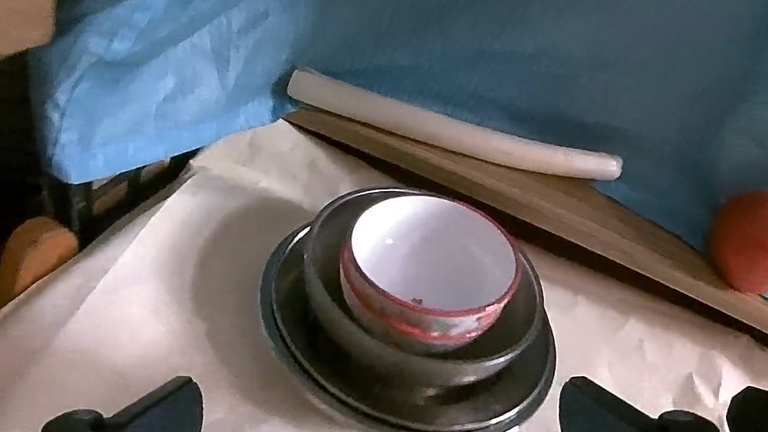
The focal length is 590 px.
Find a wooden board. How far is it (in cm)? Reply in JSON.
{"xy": [563, 206], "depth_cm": 35.6}
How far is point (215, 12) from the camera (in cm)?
23.3
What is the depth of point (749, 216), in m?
0.33
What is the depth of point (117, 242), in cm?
27.3
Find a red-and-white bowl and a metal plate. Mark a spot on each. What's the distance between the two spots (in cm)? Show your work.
Red-and-white bowl: at (432, 272), depth ≈ 28.5 cm
Metal plate: at (482, 410), depth ≈ 26.6 cm
Offset across the image ≈ 6.9 cm
Depth offset = 28.5 - 26.6 = 1.9 cm
Straight-line distance = sqrt(offset across the image^2 + depth offset^2) = sqrt(6.9^2 + 1.9^2) = 7.2 cm
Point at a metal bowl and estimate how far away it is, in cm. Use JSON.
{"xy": [520, 320], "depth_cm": 28.5}
